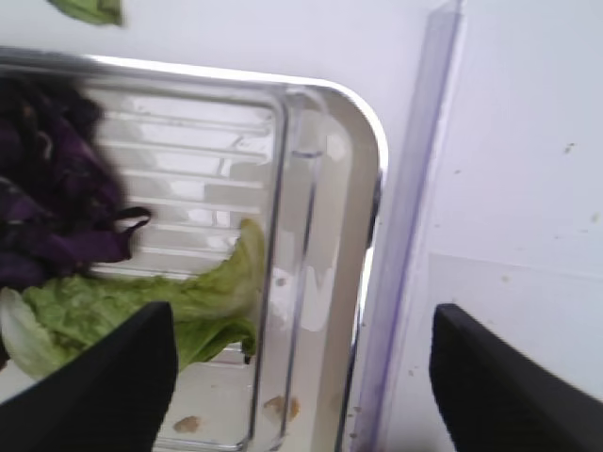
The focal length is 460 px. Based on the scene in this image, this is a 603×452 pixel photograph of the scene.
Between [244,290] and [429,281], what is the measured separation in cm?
8.5

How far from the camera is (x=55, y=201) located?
0.182 meters

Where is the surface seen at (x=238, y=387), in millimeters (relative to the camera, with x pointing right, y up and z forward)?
(-32, -85, 224)

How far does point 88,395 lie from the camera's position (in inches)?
3.01

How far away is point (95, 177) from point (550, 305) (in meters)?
0.208

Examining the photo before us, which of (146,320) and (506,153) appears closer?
(146,320)

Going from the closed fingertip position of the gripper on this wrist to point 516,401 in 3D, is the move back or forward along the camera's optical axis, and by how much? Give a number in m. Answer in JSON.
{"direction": "back", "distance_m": 0.043}

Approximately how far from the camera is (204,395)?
0.225 m

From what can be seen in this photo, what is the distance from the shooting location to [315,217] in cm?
20.5

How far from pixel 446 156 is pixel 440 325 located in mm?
106

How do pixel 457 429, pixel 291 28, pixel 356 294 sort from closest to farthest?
pixel 457 429 → pixel 291 28 → pixel 356 294

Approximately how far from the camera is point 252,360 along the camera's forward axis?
8.70 inches

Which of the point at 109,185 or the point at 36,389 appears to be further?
the point at 109,185

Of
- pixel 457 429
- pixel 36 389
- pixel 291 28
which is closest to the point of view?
pixel 36 389

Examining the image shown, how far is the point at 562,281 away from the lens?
0.213m

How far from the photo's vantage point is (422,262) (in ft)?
0.691

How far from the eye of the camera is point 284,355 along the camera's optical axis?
8.69 inches

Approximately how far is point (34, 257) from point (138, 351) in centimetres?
12.1

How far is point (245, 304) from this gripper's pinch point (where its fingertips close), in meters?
0.089

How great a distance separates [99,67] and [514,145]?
6.88 inches

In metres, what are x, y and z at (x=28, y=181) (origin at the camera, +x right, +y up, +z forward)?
(-0.106, 0.012, 0.179)

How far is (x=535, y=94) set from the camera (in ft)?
0.635

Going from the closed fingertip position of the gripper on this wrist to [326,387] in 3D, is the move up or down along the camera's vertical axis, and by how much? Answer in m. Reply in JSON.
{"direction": "down", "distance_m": 0.052}

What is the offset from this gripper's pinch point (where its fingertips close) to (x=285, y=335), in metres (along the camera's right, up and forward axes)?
(-0.009, -0.026, 0.099)

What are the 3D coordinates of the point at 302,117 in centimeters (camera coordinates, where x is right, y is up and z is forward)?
(-0.1, 4.0, 19.4)

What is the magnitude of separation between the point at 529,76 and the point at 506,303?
101 mm

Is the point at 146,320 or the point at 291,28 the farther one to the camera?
the point at 291,28
